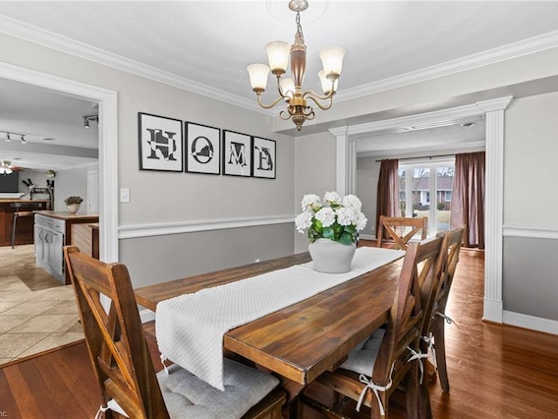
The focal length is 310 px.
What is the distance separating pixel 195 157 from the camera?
311cm

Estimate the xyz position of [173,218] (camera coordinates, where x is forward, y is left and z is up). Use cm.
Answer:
(297, 101, -9)

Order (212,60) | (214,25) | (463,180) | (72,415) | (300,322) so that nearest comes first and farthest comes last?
(300,322)
(72,415)
(214,25)
(212,60)
(463,180)

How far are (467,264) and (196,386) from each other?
5.39m

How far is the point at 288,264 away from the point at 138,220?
60.1 inches

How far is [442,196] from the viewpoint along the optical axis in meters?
7.11

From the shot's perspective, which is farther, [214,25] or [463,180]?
[463,180]

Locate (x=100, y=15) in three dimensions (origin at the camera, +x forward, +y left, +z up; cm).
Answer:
(194, 111, 121)

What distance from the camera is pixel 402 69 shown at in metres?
2.65

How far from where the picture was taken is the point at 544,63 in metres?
2.19

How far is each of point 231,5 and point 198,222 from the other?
77.8 inches

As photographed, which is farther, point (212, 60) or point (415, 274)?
point (212, 60)

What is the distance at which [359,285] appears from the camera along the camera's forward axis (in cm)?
148

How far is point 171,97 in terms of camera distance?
2.93 meters

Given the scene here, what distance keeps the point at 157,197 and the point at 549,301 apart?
3529mm

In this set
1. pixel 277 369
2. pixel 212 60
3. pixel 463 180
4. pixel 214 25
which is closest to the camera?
pixel 277 369

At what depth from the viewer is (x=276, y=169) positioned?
13.1 feet

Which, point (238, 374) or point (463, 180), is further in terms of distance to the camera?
point (463, 180)

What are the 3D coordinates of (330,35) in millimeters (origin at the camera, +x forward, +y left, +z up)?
(2119, -360, 1205)

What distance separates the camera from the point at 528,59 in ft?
7.39

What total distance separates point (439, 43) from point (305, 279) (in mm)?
2013

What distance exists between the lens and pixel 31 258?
5818mm

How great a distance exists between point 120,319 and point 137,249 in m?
2.18
